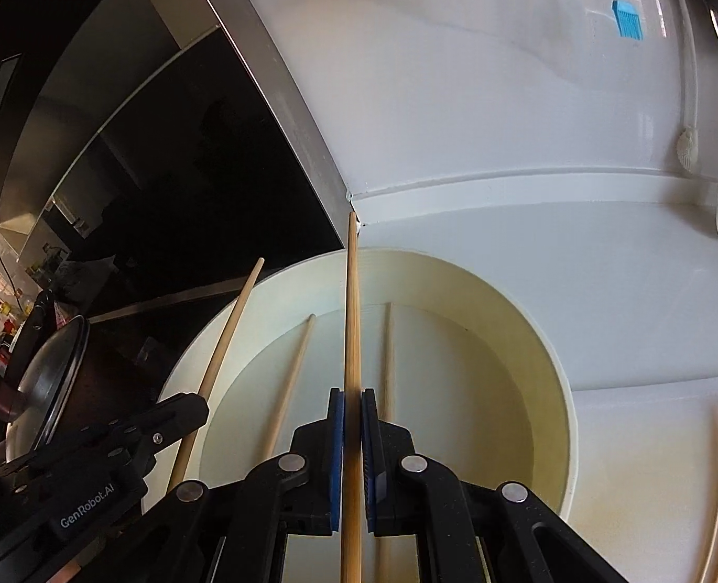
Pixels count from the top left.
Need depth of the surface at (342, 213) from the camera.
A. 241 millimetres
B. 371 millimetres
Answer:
B. 371 millimetres
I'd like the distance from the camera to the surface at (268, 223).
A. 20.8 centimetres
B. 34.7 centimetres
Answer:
B. 34.7 centimetres
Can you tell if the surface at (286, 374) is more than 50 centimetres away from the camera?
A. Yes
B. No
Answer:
B. No
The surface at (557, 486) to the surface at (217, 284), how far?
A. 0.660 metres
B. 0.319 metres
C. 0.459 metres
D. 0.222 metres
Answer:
C. 0.459 metres
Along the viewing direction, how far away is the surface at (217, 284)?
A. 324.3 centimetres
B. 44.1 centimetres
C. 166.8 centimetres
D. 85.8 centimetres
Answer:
B. 44.1 centimetres
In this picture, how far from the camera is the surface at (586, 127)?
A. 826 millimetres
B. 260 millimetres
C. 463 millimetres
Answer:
B. 260 millimetres
